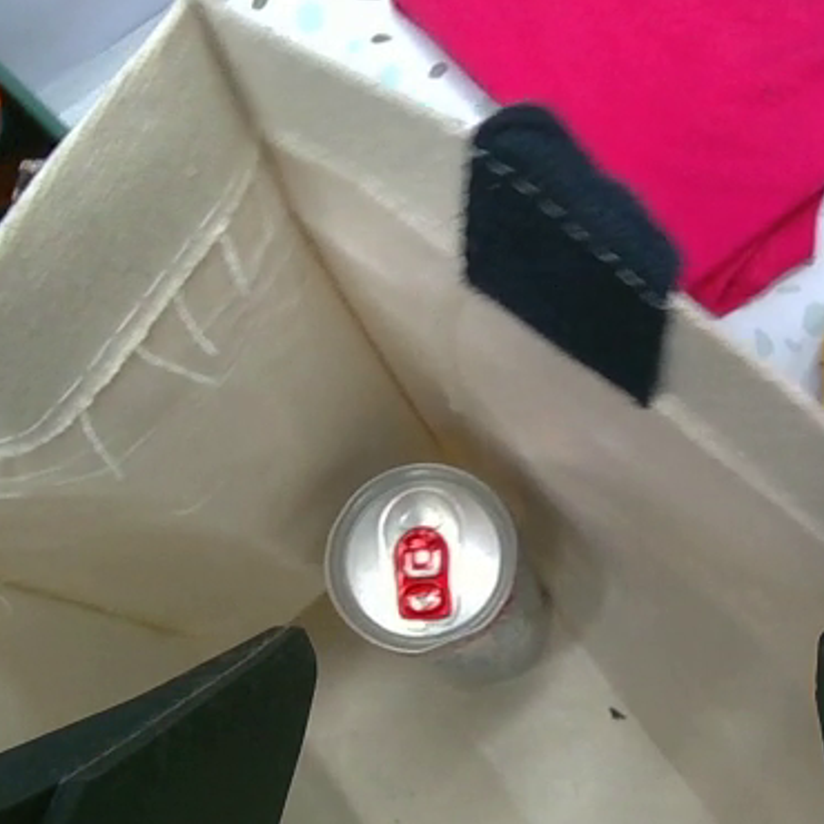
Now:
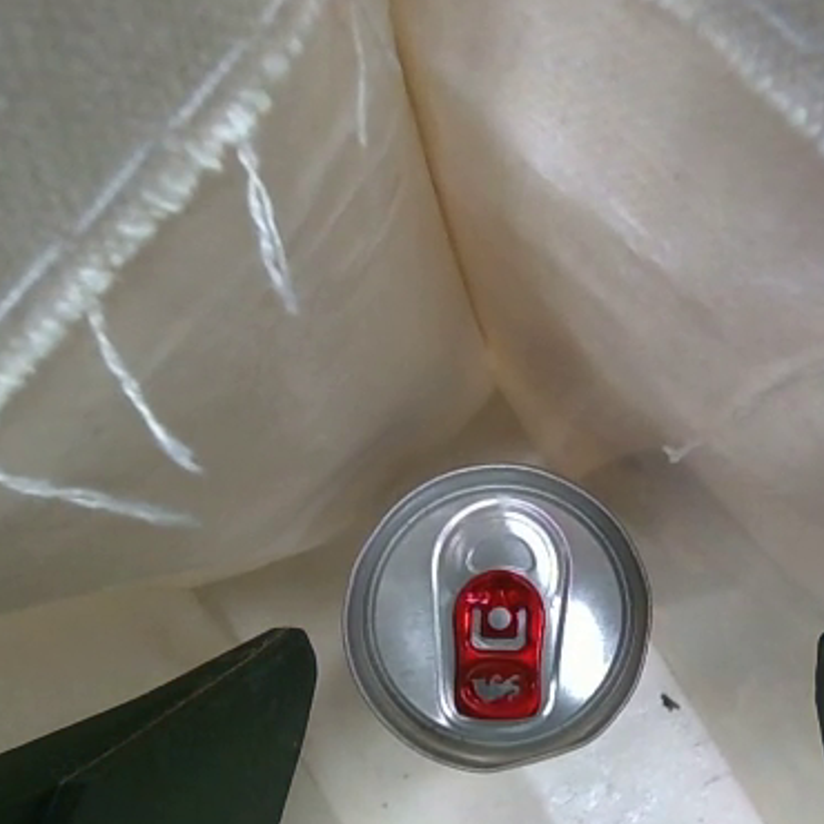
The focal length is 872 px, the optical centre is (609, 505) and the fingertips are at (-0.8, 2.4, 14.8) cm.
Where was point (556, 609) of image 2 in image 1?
[457, 549]
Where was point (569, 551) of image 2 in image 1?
[462, 513]
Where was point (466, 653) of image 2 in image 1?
[403, 580]
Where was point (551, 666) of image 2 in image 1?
[459, 587]
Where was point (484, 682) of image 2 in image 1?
[415, 597]
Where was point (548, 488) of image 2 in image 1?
[448, 477]
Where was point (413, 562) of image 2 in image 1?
[368, 529]
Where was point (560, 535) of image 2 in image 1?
[458, 505]
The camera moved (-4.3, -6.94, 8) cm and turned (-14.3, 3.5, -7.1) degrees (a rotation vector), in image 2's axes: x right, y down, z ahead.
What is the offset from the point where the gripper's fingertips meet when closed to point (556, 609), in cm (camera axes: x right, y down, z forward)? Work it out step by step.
Same point in image 1: (457, 549)
Lens distortion: small
Corrected for the turn = (457, 549) rotated by (14.3, -3.5, 7.1) degrees = (407, 305)
Parallax in y = 305 - 609 = -304 px
Pixels from centre = 305 - 505 = -200 px
Depth = (focal length * move down - pixels from centre * move ahead) / parallax = (872 * (-6.94) - (-200) * 8) / (-304) = (-6051.68 - (-1600)) / (-304) = -4451.68 / (-304) = 14.6 cm
Right of the camera = (x - centre x) * depth / focal length = (556 - 609) * 14.6 / 872 = -0.9 cm
Down from the camera = (y - centre y) * depth / focal length = (609 - 505) * 14.6 / 872 = 1.7 cm
Offset = (right, down, depth) - fingertips = (-0.9, 1.7, 14.6) - (-0.8, 2.4, 14.8) = (-0.1, -0.7, -0.2) cm
Would closing now pinch that exact spot? yes
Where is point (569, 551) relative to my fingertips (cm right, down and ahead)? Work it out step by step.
Same point in image 1: (462, 513)
Lens distortion: small
Corrected for the turn = (462, 513) rotated by (14.3, -3.5, 7.1) degrees = (415, 268)
Parallax in y = 268 - 551 = -283 px
Pixels from centre = 268 - 505 = -237 px
Depth = (focal length * move down - pixels from centre * move ahead) / parallax = (872 * (-6.94) - (-237) * 8) / (-283) = (-6051.68 - (-1896)) / (-283) = -4155.68 / (-283) = 14.7 cm
Right of the camera = (x - centre x) * depth / focal length = (569 - 609) * 14.7 / 872 = -0.7 cm
Down from the camera = (y - centre y) * depth / focal length = (551 - 505) * 14.7 / 872 = 0.8 cm
Offset = (right, down, depth) - fingertips = (-0.7, 0.8, 14.7) - (-0.8, 2.4, 14.8) = (0.1, -1.6, -0.1) cm
Would closing now pinch that exact spot? maybe
